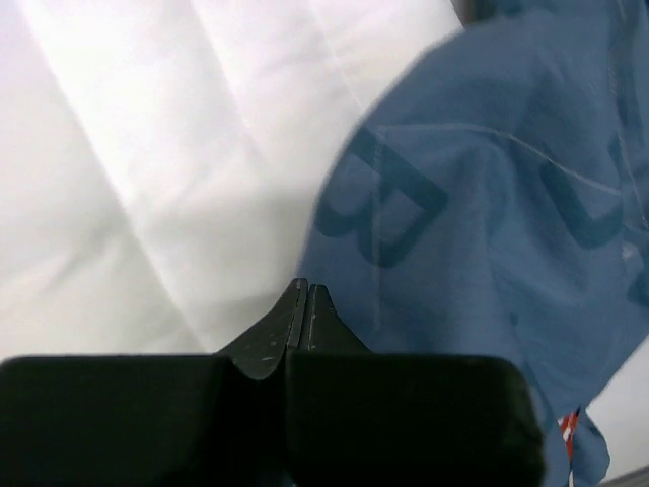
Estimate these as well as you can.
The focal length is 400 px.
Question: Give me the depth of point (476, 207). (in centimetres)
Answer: Approximately 14.6cm

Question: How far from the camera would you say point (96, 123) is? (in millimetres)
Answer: Approximately 178mm

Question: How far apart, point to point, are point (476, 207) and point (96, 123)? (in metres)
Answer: Approximately 0.167m

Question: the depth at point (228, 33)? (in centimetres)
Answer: Approximately 19.6cm

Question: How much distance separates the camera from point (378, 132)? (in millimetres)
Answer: Approximately 155mm

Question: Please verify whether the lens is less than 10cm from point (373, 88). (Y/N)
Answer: N

